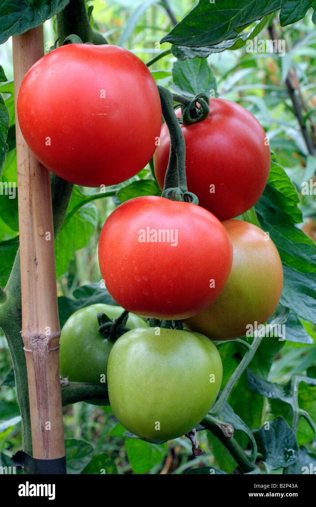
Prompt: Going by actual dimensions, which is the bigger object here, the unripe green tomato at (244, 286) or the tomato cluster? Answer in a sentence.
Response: The tomato cluster is bigger in reality.

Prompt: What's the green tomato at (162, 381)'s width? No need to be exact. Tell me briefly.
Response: Somewhere near 6 centimetres.

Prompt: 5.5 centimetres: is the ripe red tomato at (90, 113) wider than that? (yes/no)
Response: Yes.

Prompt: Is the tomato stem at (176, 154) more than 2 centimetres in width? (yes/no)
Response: No.

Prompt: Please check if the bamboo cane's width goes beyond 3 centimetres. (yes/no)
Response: No.

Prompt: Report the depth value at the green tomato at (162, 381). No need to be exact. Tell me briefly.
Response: Around 33 centimetres.

